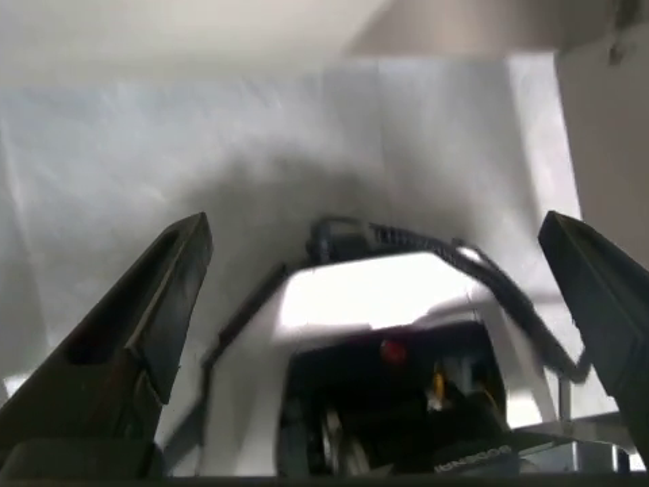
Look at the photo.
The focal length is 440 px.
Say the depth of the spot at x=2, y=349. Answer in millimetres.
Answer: 548
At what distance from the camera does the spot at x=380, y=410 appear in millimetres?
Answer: 567
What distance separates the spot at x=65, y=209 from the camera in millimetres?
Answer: 637
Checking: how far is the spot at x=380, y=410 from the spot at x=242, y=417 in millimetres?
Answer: 176
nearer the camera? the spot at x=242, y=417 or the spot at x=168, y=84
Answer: spot at x=242, y=417
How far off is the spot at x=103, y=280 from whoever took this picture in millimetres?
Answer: 669
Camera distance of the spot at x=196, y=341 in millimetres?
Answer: 713
